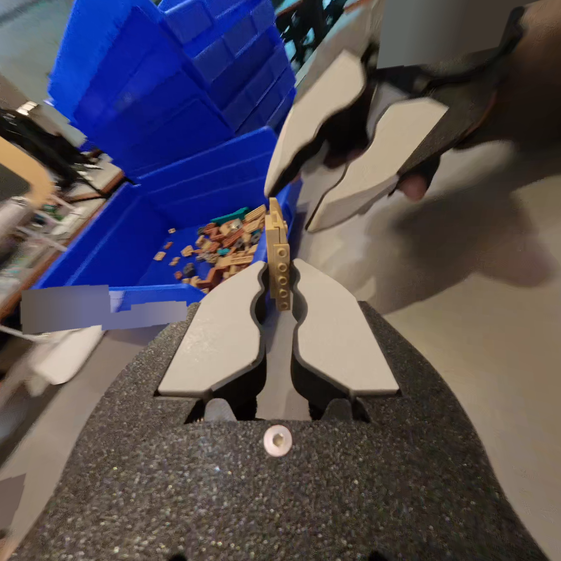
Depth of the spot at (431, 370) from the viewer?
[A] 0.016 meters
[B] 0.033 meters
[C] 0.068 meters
C

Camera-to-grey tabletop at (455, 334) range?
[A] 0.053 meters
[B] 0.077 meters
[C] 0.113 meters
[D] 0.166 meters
D

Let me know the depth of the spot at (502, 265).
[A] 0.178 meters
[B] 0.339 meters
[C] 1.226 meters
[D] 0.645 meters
A

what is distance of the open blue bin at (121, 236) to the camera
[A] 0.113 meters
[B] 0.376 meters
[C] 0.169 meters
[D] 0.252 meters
B

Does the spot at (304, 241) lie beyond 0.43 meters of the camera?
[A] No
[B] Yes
A

